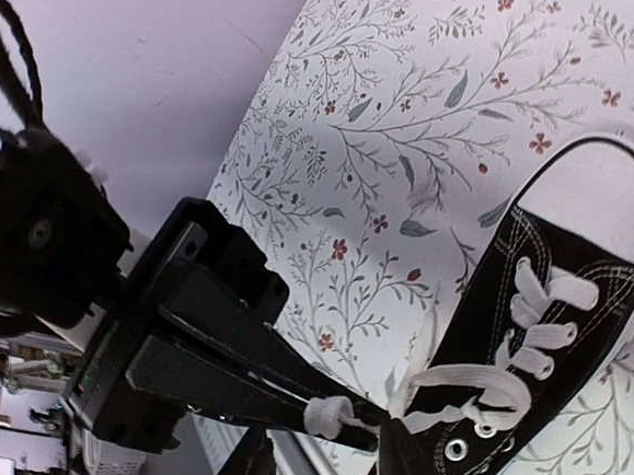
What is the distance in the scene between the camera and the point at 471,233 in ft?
0.72

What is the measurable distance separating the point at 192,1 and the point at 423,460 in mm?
668

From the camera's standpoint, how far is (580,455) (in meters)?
0.13

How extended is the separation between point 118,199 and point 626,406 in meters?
0.71

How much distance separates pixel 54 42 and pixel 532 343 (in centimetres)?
68.5

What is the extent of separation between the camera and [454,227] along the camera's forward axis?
0.23 metres

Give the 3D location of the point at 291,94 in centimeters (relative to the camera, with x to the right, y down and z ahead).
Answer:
(-3.3, -18.5, 46.0)

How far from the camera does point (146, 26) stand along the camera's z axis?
1.635 feet

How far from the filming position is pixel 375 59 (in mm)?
344

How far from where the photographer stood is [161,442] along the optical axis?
13.0 centimetres

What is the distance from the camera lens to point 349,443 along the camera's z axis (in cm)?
9.5

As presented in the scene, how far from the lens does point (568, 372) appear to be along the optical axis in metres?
0.12

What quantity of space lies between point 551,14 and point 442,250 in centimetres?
19.1

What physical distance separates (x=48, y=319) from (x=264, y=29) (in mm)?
650

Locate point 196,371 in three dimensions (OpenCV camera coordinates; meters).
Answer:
(-0.036, 0.040, 0.104)

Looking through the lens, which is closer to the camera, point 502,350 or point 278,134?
point 502,350

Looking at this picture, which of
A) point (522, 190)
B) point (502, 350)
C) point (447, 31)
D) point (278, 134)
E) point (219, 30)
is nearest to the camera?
point (502, 350)

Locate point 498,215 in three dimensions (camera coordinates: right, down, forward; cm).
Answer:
(10.9, -1.4, 20.7)

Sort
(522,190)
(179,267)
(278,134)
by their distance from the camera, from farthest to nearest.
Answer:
(278,134), (522,190), (179,267)

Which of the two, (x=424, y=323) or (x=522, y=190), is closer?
(x=522, y=190)

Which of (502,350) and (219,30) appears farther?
(219,30)

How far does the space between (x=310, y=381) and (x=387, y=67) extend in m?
0.31

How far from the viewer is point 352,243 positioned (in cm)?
30.1
